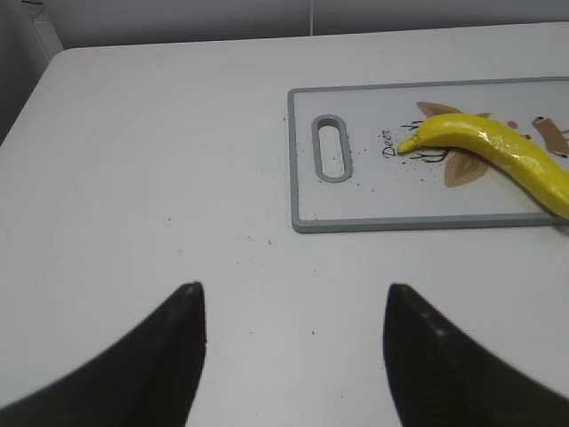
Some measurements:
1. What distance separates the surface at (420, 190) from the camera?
It's about 0.445 m away.
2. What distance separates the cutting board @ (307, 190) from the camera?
It's about 0.452 m away.
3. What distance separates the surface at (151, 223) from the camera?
It's about 0.437 m away.
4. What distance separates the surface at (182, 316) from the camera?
It's about 0.097 m away.
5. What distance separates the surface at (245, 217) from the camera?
It's about 0.437 m away.
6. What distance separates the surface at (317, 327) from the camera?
It's about 0.358 m away.
